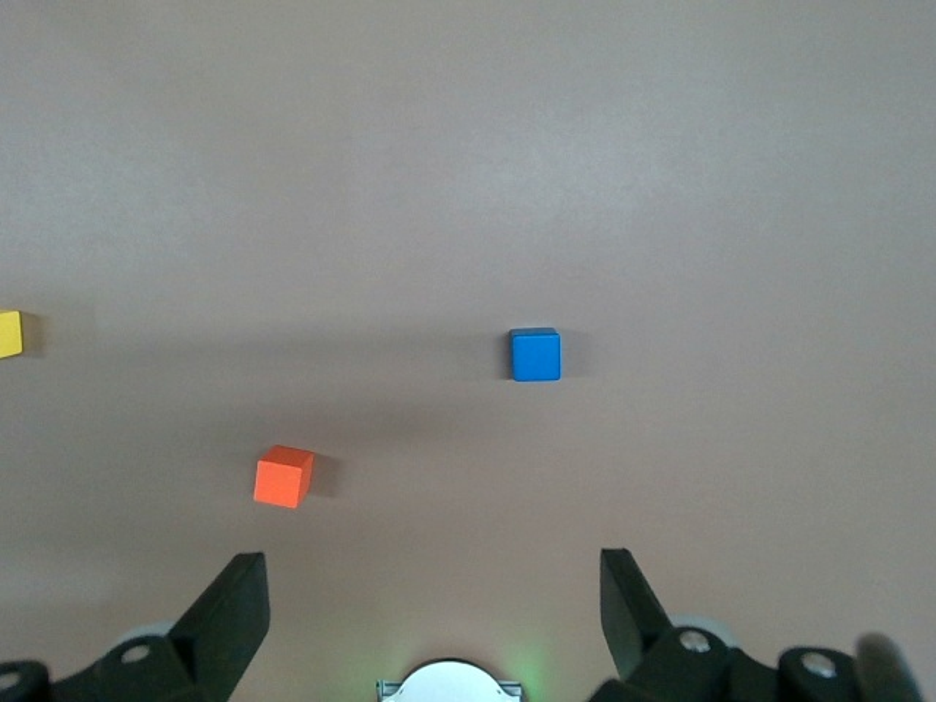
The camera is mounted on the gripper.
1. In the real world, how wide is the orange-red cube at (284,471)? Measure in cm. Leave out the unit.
5.8
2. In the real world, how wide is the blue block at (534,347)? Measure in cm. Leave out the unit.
5.0
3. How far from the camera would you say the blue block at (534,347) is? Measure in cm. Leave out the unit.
59.0
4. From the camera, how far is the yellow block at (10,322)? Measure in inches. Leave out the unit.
25.0
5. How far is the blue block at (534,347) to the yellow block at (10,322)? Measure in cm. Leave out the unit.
59.0
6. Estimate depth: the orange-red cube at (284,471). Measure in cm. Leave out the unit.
62.4
